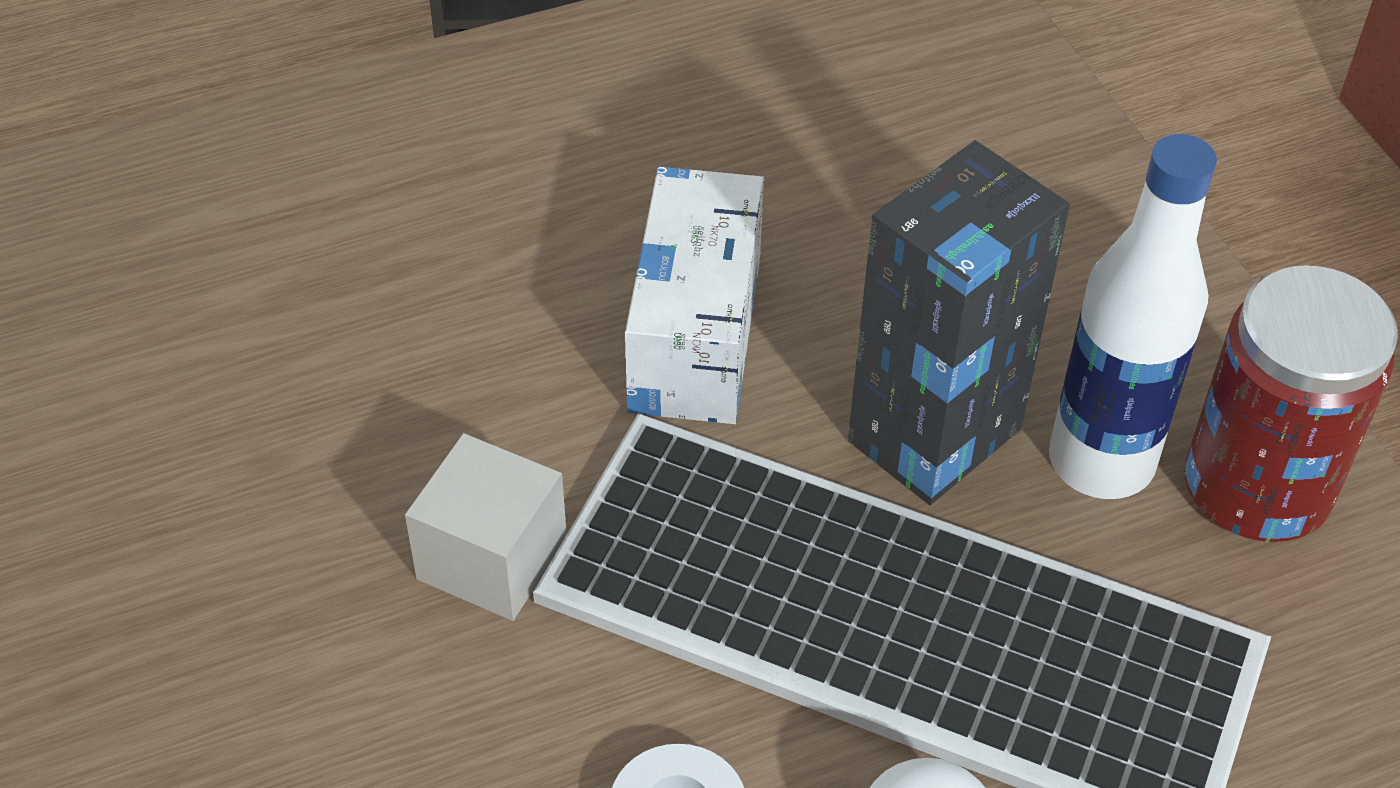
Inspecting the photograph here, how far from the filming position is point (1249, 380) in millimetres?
999

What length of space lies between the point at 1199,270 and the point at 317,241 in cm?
53.0

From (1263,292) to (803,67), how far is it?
41.2cm

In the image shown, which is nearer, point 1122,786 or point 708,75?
point 1122,786

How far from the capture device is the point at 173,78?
8.427 feet

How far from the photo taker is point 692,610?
3.383 ft

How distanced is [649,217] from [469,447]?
18.0cm

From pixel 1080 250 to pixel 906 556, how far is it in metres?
0.27

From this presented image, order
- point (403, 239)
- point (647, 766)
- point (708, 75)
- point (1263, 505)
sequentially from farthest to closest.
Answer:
1. point (708, 75)
2. point (403, 239)
3. point (1263, 505)
4. point (647, 766)

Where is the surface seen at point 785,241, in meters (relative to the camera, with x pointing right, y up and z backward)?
(0.052, 0.093, -1.219)

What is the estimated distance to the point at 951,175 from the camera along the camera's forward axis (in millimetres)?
998

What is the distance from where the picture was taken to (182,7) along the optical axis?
104.56 inches

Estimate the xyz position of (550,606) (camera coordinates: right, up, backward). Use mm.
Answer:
(-78, -111, -1047)

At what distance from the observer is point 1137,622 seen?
1.03m

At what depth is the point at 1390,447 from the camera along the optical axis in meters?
2.21

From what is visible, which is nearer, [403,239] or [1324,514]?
[1324,514]

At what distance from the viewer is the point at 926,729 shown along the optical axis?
99.2 centimetres
